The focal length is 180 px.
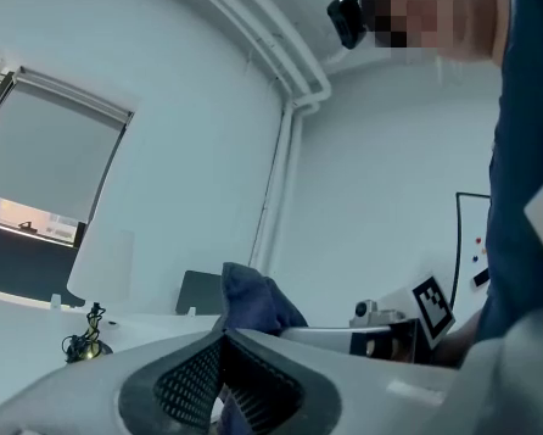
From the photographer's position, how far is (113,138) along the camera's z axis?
0.731 m

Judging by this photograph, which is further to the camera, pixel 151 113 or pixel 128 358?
pixel 151 113

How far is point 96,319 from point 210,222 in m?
0.808

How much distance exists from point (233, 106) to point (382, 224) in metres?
1.304

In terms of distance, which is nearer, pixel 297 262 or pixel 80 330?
pixel 80 330

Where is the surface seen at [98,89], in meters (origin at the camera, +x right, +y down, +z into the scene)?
(-0.812, -0.693, 0.580)

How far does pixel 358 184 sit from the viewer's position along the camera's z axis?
4.582 feet

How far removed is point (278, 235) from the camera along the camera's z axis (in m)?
1.463

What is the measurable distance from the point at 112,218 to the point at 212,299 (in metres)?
0.670

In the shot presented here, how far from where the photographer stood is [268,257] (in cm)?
139.2

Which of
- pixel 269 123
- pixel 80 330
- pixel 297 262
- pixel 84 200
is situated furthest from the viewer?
pixel 269 123

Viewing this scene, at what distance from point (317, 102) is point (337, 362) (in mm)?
2104

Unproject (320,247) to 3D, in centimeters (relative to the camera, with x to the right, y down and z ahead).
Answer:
(37.0, 22.0, 136.8)

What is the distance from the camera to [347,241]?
4.246ft

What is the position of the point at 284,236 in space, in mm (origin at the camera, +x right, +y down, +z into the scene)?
(107, 158, 1515)

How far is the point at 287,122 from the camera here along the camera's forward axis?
1.661 meters

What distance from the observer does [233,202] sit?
3.973 feet

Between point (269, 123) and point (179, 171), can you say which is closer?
point (179, 171)

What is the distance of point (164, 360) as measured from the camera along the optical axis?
2.02 inches

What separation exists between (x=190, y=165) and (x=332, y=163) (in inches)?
45.24

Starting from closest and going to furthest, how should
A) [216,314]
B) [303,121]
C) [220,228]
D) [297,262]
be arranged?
[216,314] < [220,228] < [297,262] < [303,121]

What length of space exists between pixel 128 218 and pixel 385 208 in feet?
5.067

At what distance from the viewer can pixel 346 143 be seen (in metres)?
1.560
